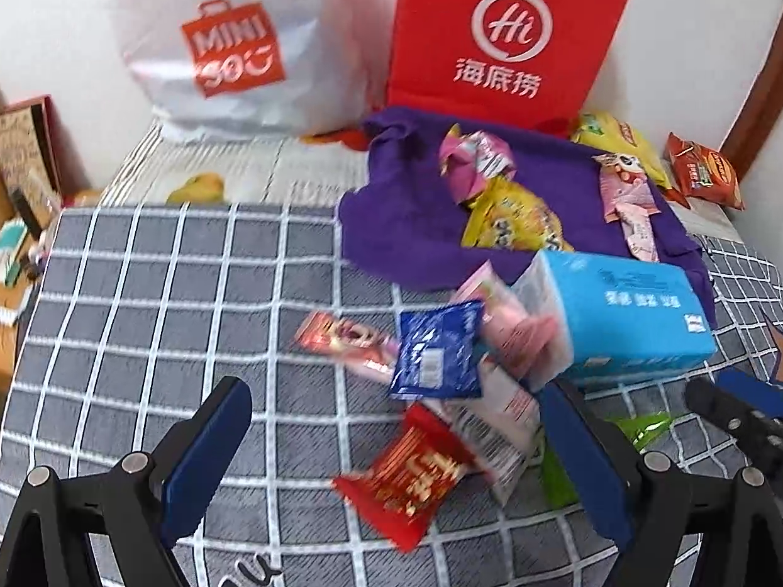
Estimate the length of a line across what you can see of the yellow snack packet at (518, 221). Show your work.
Real size ≈ 4.9 cm
Endpoints: (516, 250), (521, 185)
Apparent size = √((521 − 516)² + (250 − 185)²) = 65 px
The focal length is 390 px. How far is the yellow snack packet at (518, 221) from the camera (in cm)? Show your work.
Distance from the camera = focal length × real size ÷ apparent size = 390 × 4.9 ÷ 65 = 29.4 cm
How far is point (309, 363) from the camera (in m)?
0.23
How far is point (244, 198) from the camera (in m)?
0.32
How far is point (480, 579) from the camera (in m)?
0.16
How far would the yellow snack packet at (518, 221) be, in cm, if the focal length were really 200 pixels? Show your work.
Distance from the camera = focal length × real size ÷ apparent size = 200 × 4.9 ÷ 65 = 15.1 cm
